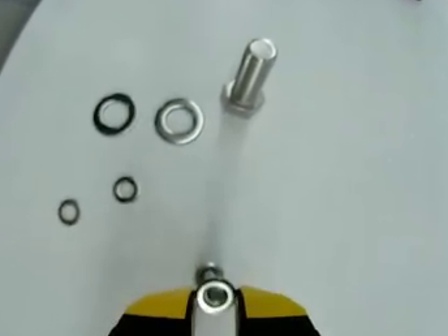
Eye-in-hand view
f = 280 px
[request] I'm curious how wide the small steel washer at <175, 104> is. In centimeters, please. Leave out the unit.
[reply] 3.6
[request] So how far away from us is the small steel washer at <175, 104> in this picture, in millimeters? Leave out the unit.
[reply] 204
